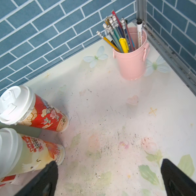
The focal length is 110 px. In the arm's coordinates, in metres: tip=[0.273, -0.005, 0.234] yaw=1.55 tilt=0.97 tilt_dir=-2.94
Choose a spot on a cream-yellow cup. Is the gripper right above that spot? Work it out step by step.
Cream-yellow cup: at (15, 153)
Where the gripper would land: (134, 163)
Offset right in the picture ≈ -0.196 m
Offset up in the picture ≈ 0.014 m
Picture right, in the arm's axes = (cos(yaw), sin(yaw)) = (cos(1.55), sin(1.55)) = (0.021, 1.000)
Picture up, in the arm's axes = (-sin(yaw), cos(yaw)) = (-1.000, 0.021)
Move = offset right × picture right + offset up × picture up = -0.196 × (0.021, 1.000) + 0.014 × (-1.000, 0.021) = (-0.018, -0.196) m
Goal = tip + move = (0.273, -0.005) + (-0.018, -0.196) = (0.255, -0.201) m
Distance to move = √((-0.018)² + (-0.196)²) = 0.197 m
Lined up (within 0.02 m)? 0.197 ≥ 0.02, so no
